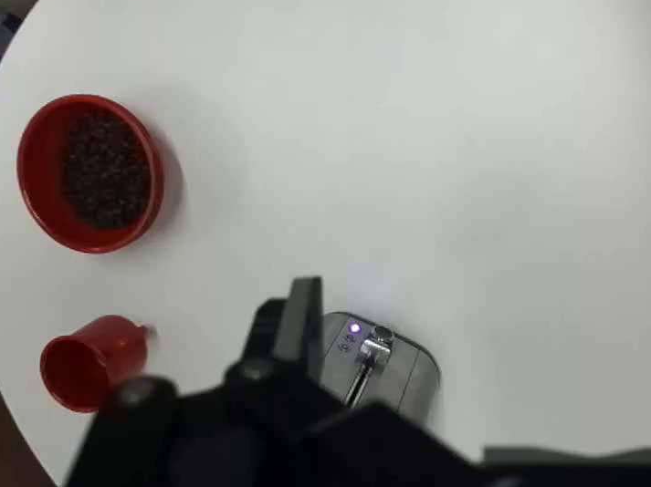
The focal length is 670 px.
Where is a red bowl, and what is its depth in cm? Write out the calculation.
Pixel: (35, 172)
Edge pixels: (90, 95), (90, 253)
Apparent size = 253 - 95 = 158 px
Real size ≈ 16.8 cm
Distance from the camera = focal length * real size / apparent size = 670 * 16.8 / 158 = 71.2 cm
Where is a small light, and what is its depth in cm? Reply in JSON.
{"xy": [353, 328], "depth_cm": 67.6}
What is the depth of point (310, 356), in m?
0.131
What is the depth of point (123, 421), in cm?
10.1
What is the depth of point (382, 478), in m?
0.085
